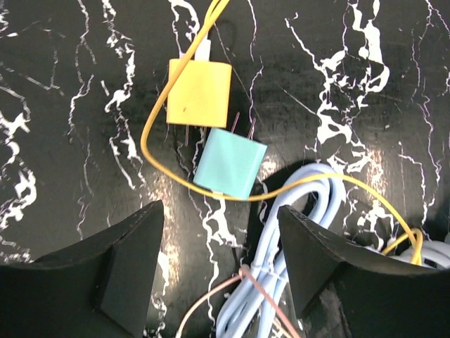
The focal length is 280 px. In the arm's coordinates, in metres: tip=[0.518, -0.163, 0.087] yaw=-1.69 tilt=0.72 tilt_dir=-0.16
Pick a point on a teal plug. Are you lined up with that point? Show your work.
Teal plug: pixel (232, 158)
Where the gripper would land if lowered straight down: (220, 189)
Error right in the picture ≈ 0.008 m
Error up in the picture ≈ 0.022 m
Picture right, in the arm's axes = (cos(yaw), sin(yaw)) = (cos(-1.69), sin(-1.69)) = (-0.119, -0.993)
Picture up, in the arm's axes = (-sin(yaw), cos(yaw)) = (0.993, -0.119)
Move = error right × picture right + error up × picture up = 0.008 × (-0.119, -0.993) + 0.022 × (0.993, -0.119) = (0.021, -0.011) m
Goal = tip + move = (0.518, -0.163) + (0.021, -0.011) = (0.539, -0.174) m
Distance to move = √(0.021² + (-0.011)²) = 0.024 m
Lined up (within 0.02 m)? 0.024 ≥ 0.02, so no
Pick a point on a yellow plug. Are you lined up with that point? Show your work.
Yellow plug: pixel (199, 96)
Where the gripper would land if lowered straight down: (220, 189)
Error right in the picture ≈ -0.015 m
Error up in the picture ≈ 0.064 m
Picture right, in the arm's axes = (cos(yaw), sin(yaw)) = (cos(-1.69), sin(-1.69)) = (-0.119, -0.993)
Picture up, in the arm's axes = (-sin(yaw), cos(yaw)) = (0.993, -0.119)
Move = error right × picture right + error up × picture up = -0.015 × (-0.119, -0.993) + 0.064 × (0.993, -0.119) = (0.065, 0.007) m
Goal = tip + move = (0.518, -0.163) + (0.065, 0.007) = (0.583, -0.156) m
Distance to move = √(0.065² + 0.007²) = 0.065 m
Lined up (within 0.02 m)? 0.065 ≥ 0.02, so no
